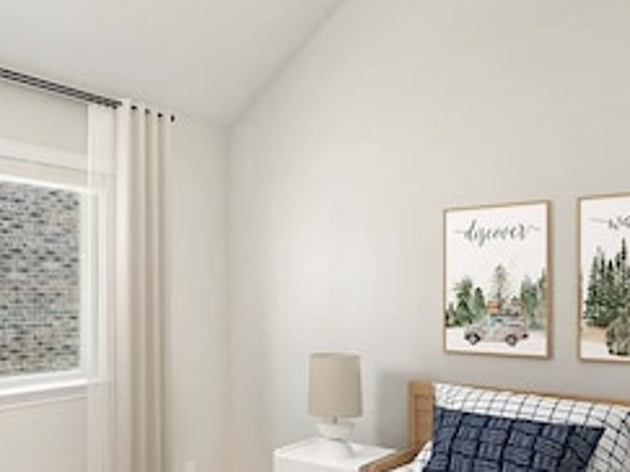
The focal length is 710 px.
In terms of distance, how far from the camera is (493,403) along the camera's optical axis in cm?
306

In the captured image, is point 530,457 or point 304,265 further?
point 304,265

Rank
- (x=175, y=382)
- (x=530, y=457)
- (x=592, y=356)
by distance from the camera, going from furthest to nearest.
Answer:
1. (x=175, y=382)
2. (x=592, y=356)
3. (x=530, y=457)

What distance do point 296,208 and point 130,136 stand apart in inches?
40.3

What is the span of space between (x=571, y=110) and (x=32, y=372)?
2.83 m

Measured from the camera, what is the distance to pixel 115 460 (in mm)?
3537

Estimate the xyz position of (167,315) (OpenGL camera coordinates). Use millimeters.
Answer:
(-828, -445, -3832)

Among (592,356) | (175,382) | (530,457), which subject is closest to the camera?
(530,457)

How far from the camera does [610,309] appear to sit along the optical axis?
3123mm

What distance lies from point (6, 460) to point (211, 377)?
1.38 m

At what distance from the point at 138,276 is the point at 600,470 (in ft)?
7.62

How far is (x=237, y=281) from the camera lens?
4381 millimetres

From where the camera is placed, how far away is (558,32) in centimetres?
335

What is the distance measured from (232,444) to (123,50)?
239 centimetres

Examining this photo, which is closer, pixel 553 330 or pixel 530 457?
pixel 530 457

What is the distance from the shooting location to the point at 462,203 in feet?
11.7

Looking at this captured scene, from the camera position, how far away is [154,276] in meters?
3.80

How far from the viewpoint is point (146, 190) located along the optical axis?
12.5 ft

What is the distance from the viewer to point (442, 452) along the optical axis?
2.85 m

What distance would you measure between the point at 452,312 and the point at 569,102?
1080 millimetres

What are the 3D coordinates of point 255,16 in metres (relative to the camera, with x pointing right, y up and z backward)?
(-0.33, 1.13, -3.81)

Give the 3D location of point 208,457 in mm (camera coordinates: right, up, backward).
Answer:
(-659, -1353, -4179)
